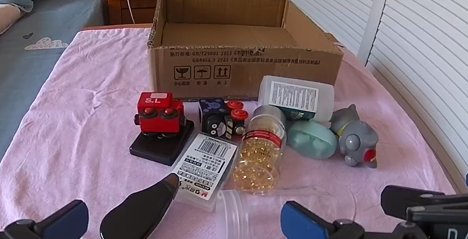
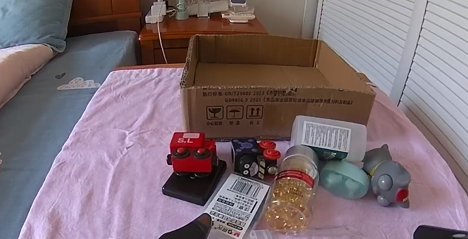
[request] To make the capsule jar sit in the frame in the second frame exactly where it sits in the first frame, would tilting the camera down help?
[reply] yes
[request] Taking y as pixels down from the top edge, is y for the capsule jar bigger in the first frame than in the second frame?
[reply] no
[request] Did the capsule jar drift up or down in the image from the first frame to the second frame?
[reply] down
